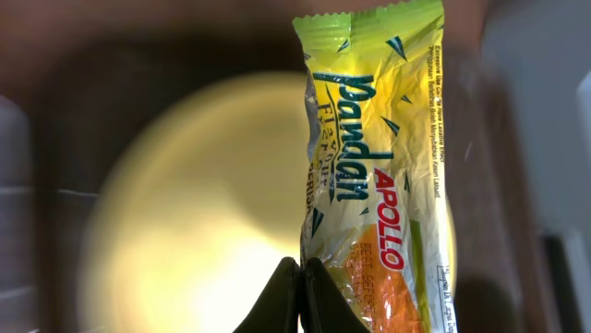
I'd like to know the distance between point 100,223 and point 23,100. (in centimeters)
~6.5 centimeters
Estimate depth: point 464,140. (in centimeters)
~22.1 centimeters
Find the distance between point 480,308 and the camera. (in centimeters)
~20.9 centimeters
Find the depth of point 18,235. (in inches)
~5.0 inches
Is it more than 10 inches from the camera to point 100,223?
No
